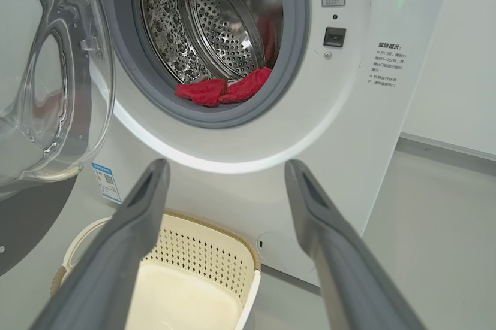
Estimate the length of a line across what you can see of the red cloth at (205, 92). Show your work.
True size ≈ 8.9 cm
Edges: (175, 92), (226, 92)
Size in the image = 226 − 175 = 51 px
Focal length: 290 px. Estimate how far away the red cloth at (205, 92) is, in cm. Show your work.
Distance = focal length × true size ÷ size in the image = 290 × 8.9 ÷ 51 = 50.6 cm
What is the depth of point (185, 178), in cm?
53.0
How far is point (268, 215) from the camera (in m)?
0.480
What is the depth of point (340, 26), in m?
0.314
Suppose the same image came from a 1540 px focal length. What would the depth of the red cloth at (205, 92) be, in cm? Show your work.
Distance = focal length × true size ÷ size in the image = 1540 × 8.9 ÷ 51 = 268.7 cm
